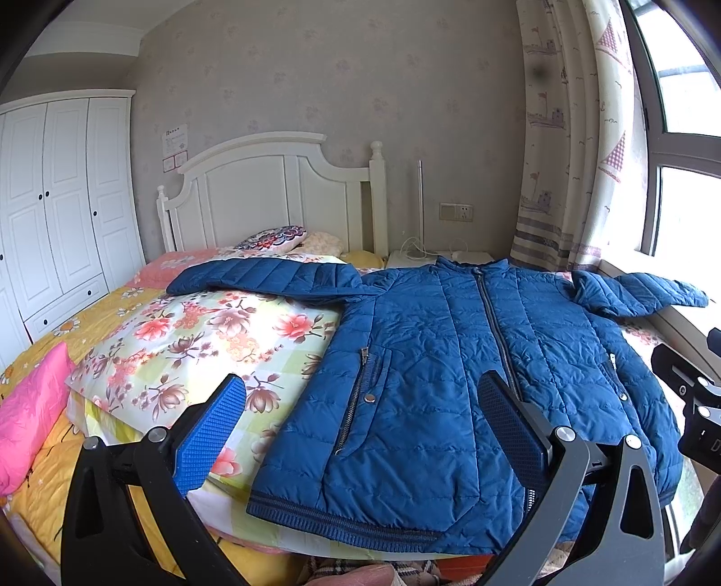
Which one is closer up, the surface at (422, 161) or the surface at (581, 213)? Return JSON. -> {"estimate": "surface at (581, 213)"}
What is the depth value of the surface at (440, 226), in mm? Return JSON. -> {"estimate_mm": 1342}
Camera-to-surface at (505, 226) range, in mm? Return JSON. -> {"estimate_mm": 1272}
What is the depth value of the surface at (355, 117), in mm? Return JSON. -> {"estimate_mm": 1182}
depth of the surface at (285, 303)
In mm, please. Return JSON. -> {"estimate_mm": 548}
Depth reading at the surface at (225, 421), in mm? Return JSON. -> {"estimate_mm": 92}
